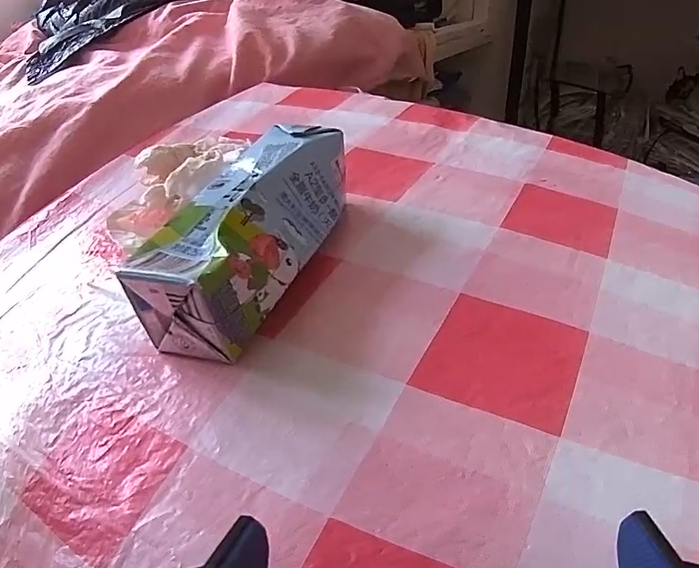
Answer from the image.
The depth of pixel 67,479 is 14.8 centimeters.
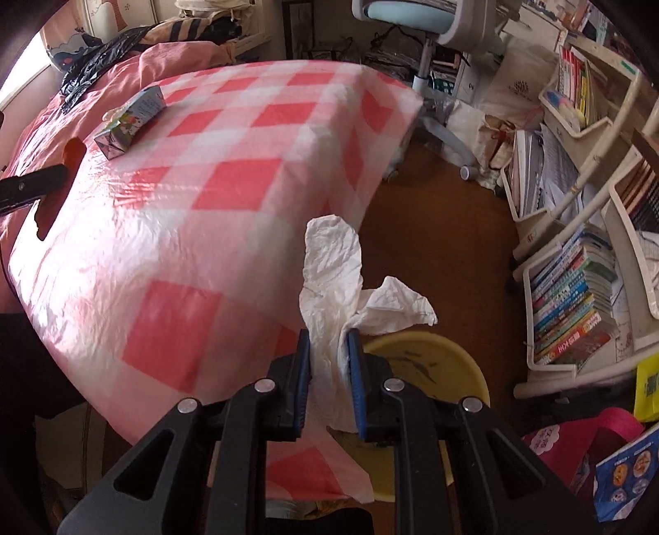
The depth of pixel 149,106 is 22.3 centimeters.
